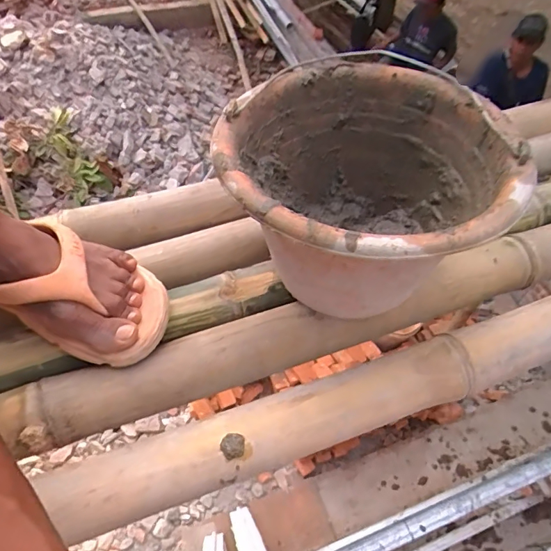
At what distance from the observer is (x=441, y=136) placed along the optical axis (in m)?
0.43

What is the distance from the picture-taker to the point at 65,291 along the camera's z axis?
1.248 ft

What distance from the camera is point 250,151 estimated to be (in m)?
0.40

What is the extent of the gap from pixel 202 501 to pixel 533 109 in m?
2.17

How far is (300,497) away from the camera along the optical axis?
2.13 meters

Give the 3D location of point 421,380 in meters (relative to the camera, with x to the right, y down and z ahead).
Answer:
(0.139, 0.101, 0.418)

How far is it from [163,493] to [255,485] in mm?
1991

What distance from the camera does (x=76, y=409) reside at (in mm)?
385

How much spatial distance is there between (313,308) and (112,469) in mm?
228

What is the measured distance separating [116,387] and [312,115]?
0.32 metres

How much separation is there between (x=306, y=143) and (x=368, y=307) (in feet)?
0.60

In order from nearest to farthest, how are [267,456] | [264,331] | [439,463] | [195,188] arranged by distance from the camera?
[267,456], [264,331], [195,188], [439,463]

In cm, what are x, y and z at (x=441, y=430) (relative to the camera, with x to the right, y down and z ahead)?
(90.7, 84.6, 239.0)

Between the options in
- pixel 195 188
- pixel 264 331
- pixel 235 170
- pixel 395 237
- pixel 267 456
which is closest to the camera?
pixel 395 237

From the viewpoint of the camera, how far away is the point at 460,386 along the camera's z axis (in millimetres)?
419

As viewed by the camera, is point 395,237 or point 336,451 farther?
point 336,451

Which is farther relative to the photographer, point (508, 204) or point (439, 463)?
point (439, 463)

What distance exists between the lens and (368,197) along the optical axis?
1.624ft

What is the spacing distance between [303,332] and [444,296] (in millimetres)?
161

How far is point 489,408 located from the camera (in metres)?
2.53

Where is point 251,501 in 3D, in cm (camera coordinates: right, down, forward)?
(-11.7, 110.0, 213.0)

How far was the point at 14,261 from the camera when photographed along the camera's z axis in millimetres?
380

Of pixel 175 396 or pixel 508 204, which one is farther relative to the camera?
pixel 175 396
